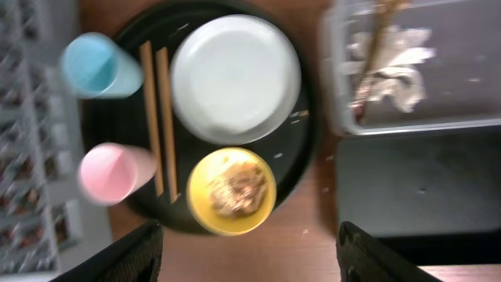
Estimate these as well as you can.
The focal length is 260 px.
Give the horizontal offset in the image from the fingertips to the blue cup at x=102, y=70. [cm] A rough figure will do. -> left by 21 cm
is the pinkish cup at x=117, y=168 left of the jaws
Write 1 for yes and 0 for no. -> 1
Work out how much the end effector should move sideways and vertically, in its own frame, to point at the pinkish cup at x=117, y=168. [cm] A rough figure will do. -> left by 19 cm, down by 11 cm
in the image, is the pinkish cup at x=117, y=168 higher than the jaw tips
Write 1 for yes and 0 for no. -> 1
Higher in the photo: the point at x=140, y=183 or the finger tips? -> the point at x=140, y=183
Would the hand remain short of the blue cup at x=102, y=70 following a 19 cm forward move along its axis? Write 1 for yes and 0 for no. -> 1
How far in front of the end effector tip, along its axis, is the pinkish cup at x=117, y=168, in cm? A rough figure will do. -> about 23 cm
